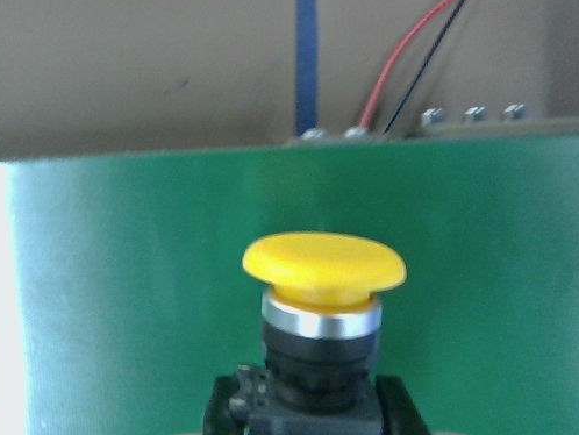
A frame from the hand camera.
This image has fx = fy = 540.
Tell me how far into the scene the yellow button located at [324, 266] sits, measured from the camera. Around 5.3 in
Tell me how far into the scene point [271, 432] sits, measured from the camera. Around 5.2 in
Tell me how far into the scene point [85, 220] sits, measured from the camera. Around 7.0 in
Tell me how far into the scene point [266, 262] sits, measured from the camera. Around 5.5 in
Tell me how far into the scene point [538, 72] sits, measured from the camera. Around 10.0 in
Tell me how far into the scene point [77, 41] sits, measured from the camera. Around 9.4 in
